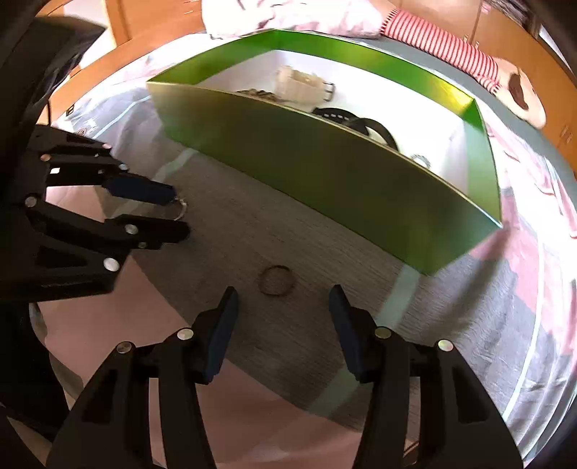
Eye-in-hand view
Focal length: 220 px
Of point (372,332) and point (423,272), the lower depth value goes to point (372,332).
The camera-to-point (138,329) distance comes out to 11.4cm.
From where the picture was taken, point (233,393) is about 10.0cm away.
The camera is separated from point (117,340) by 10.8cm.
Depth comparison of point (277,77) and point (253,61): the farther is point (253,61).
